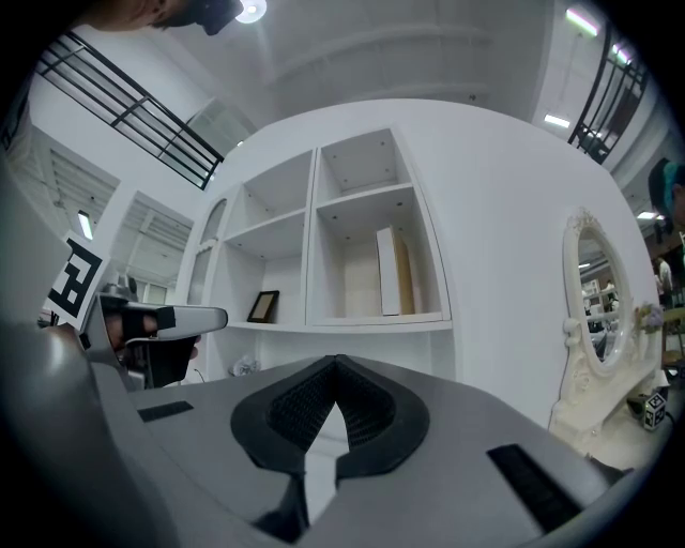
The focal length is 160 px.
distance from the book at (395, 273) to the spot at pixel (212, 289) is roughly five hundred ninety-three millimetres
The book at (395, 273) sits three hundred forty-eight millimetres from the camera.
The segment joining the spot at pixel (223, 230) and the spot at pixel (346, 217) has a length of four hundred ninety-five millimetres.
